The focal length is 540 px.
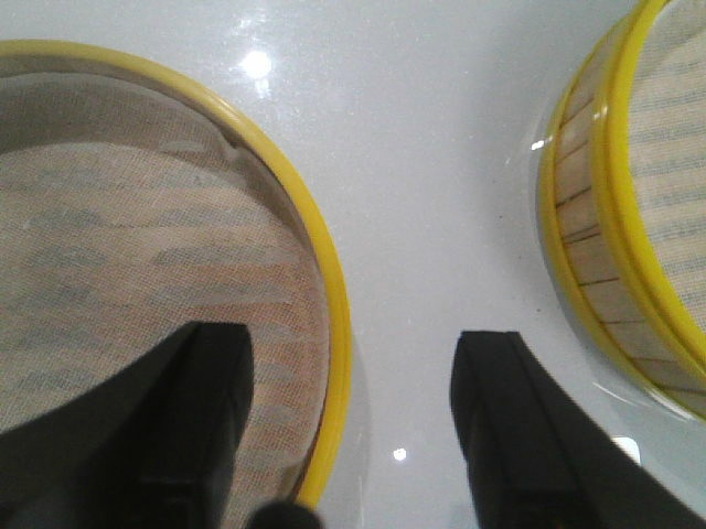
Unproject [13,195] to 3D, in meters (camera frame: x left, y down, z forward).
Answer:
(0.141, -0.018, 0.225)

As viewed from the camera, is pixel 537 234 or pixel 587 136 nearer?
pixel 587 136

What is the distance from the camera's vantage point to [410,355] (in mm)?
244

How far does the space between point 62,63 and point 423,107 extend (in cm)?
15.5

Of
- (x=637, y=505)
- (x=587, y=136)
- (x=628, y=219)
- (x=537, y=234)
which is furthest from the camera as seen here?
(x=537, y=234)

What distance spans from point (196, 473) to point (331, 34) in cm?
23.7

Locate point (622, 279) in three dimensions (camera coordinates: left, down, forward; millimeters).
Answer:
(-97, 14, 197)

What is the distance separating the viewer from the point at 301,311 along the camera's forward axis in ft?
0.708

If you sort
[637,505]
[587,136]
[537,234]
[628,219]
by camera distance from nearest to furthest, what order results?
[637,505] < [628,219] < [587,136] < [537,234]

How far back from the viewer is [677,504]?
0.067 m

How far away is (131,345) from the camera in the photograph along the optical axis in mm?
220

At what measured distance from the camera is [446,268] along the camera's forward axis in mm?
250

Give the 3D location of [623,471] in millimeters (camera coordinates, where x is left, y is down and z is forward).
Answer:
(-36, 31, 73)

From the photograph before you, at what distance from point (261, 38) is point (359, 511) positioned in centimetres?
22.3

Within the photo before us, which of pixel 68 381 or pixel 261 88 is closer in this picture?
pixel 68 381

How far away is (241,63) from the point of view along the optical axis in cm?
26.5

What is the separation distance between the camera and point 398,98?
10.39 inches

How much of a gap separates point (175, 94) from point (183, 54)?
67 mm

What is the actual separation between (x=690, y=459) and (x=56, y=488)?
0.863 feet

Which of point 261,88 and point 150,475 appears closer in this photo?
point 150,475

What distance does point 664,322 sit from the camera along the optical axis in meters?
0.187

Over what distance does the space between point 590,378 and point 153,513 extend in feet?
0.717

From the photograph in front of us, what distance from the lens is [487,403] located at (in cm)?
8.9
